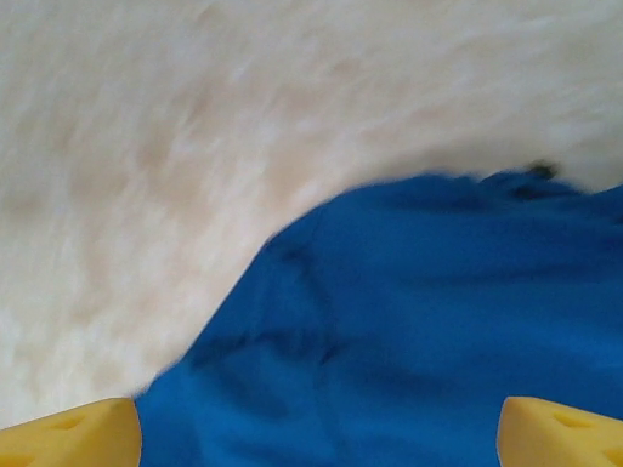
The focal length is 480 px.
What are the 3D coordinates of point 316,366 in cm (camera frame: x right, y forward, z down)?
(0.3, 26.9, 7.6)

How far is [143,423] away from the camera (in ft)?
1.071

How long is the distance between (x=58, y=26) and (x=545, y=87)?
1.632 ft

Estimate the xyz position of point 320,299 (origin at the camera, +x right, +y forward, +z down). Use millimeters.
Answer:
(6, 306, 42)

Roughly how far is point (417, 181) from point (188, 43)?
27.9 centimetres

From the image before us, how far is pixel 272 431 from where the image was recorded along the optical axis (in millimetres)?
264

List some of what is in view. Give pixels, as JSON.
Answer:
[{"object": "t-shirt", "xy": [474, 345]}]

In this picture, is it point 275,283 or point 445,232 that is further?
point 275,283

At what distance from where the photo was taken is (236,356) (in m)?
0.312

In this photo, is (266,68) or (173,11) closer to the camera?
(266,68)

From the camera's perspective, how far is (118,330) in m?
0.377

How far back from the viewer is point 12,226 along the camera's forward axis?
1.483 feet

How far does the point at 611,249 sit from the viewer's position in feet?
0.782

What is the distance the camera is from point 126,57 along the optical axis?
1.550 ft

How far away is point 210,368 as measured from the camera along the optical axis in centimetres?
30.8

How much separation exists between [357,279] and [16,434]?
8.73 inches

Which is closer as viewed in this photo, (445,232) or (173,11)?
(445,232)

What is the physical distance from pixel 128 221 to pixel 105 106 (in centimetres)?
13.2
